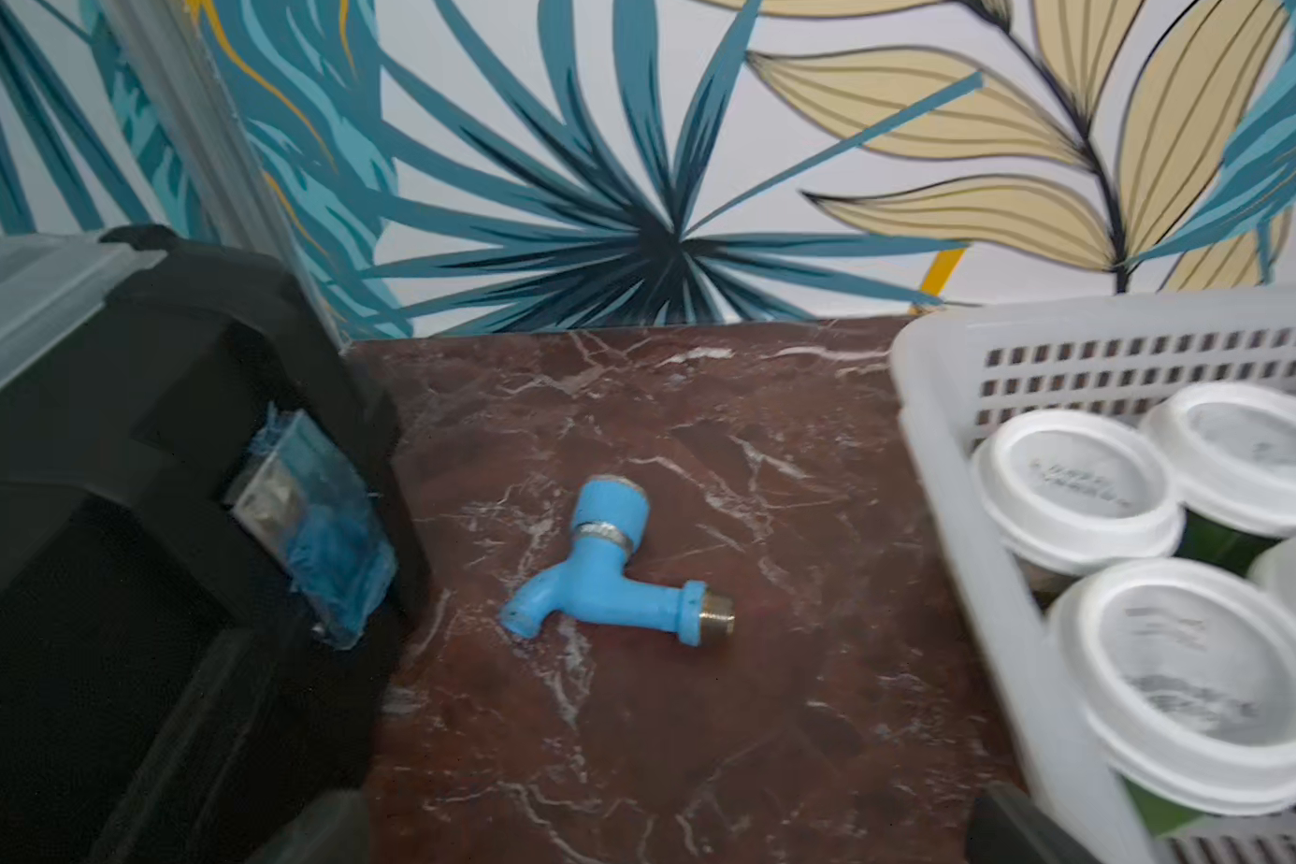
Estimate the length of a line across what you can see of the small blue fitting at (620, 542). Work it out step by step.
Actual size ≈ 6.8 cm
Edge pixels: (617, 623), (623, 478)
Apparent size = √((623 − 617)² + (623 − 478)²) = 145 px
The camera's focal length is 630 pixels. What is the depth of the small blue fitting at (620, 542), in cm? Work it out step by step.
Distance from the camera = focal length × actual size / apparent size = 630 × 6.8 / 145 = 29.5 cm
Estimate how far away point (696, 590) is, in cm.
28.5
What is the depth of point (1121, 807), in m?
0.141
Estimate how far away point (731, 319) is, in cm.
52.5
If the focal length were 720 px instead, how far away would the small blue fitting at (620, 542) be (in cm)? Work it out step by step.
Distance from the camera = focal length × actual size / apparent size = 720 × 6.8 / 145 = 33.8 cm
